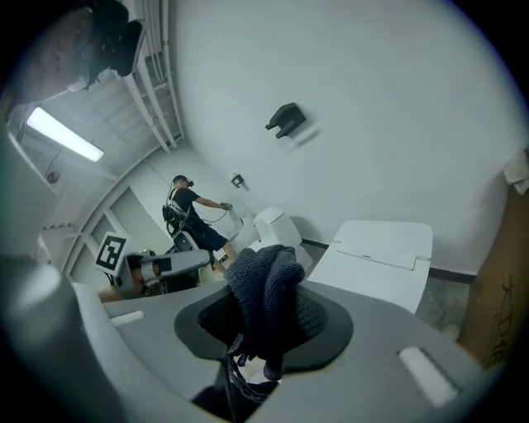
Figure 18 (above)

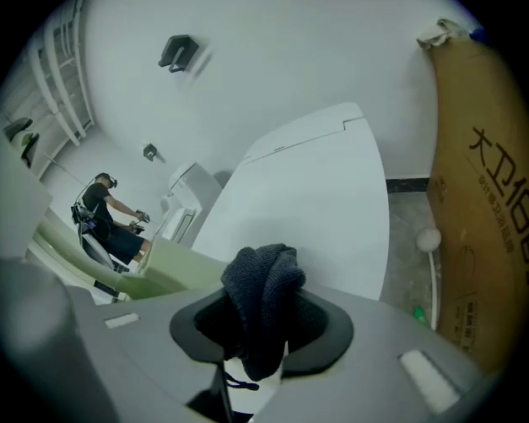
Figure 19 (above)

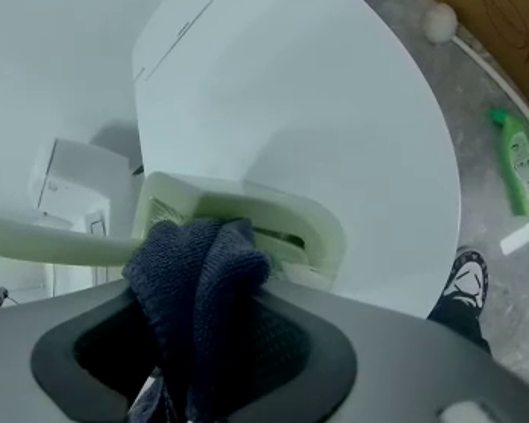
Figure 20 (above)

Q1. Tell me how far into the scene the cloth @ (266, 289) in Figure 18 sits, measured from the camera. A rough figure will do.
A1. roughly 78 millimeters

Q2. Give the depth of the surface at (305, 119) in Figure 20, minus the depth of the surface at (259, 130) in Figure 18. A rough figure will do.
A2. -544 millimeters

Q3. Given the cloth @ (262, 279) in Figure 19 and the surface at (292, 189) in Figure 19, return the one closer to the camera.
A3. the cloth @ (262, 279) in Figure 19

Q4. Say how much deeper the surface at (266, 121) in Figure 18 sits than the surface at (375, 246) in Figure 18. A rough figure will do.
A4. roughly 276 millimeters

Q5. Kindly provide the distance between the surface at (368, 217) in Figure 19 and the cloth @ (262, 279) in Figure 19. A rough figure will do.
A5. roughly 111 millimeters

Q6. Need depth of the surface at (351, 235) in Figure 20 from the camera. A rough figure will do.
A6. roughly 179 millimeters

